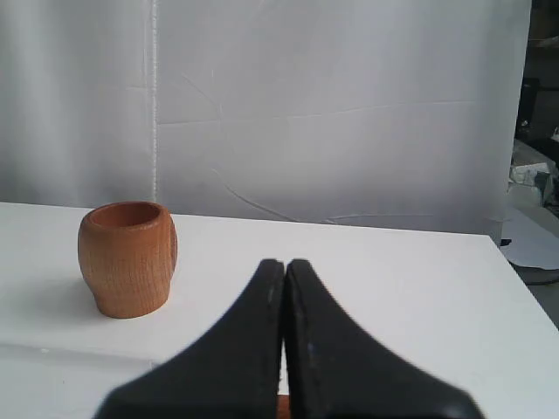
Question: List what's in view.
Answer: Brown pot, white table, pale sheet backdrop, dark gripper

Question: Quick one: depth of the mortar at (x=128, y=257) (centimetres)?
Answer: 44.9 cm

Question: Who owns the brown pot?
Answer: I can't tell who owns it from the photo.

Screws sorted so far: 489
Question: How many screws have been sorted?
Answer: 489 screws

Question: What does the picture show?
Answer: A brown round-sided pot stands on a white table in front of a pale hanging sheet, with a dark gripper in the foreground.

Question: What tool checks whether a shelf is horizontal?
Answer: A spirit level

